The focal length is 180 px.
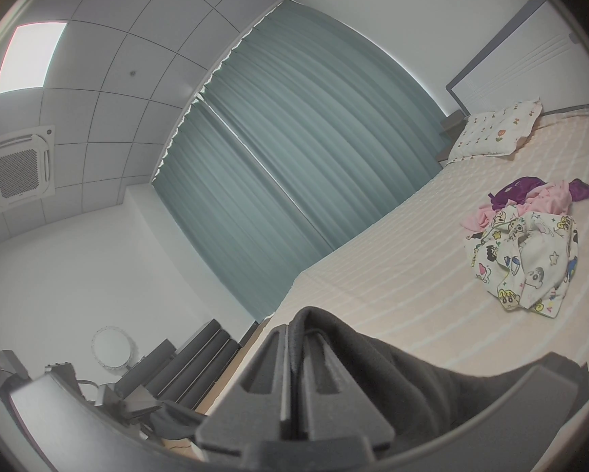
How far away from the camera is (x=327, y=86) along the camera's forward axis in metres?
1.344

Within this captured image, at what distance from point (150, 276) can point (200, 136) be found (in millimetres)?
2015

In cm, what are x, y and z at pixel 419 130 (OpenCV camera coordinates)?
(114.6, -94.6, 124.8)

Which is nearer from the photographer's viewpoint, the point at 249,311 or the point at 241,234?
the point at 241,234

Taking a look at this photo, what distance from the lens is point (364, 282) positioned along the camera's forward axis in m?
0.712

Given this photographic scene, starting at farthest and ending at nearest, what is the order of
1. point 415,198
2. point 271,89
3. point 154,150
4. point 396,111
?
point 154,150 → point 271,89 → point 396,111 → point 415,198

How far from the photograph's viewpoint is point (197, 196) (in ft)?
7.094

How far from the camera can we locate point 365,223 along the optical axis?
163.7 centimetres

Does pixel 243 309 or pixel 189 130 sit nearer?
pixel 189 130

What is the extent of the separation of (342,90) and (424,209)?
133.0 cm

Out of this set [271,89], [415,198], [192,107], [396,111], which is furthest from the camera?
[192,107]

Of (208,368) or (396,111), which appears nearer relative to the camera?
(396,111)

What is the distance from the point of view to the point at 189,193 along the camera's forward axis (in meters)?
2.192

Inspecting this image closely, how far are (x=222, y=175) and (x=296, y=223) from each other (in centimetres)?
106.3

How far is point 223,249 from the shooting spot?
2275 millimetres

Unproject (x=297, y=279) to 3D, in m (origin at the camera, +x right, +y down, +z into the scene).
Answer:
(0.028, 0.381, 1.526)

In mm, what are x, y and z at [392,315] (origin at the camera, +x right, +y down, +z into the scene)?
(279, 225, 439)

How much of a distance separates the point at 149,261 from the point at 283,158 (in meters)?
2.377

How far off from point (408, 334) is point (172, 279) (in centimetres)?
267.6

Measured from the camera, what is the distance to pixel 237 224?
82.13 inches

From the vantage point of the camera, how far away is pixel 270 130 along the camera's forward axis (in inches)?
64.03

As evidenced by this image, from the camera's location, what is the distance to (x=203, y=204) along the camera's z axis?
216.4 centimetres

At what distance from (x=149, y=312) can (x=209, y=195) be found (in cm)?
171.1
